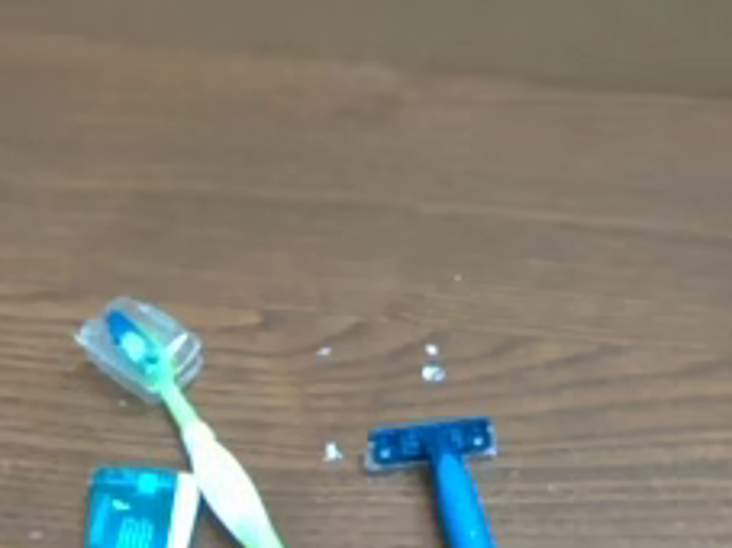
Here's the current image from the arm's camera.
Which is nearer in depth, the point at x=514, y=291 or the point at x=59, y=459? Answer in JSON.
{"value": "point at x=59, y=459"}

Tell me the distance from the viewpoint to the point at x=601, y=175. Measure in cm. A rough figure will do. Answer in JSON.
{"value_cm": 51}

depth of the point at x=49, y=275
Measure in cm. A rough figure will do. Answer in JSON.
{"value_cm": 43}

Estimate the camera's range to the point at x=340, y=494. Measure in cm. A rough figure will do. Answer in JSON.
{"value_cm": 33}

Estimate the true distance between the point at x=601, y=175 and the point at x=49, y=275. Measure in cm. A rough figure will do. Answer in JSON.
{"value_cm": 26}

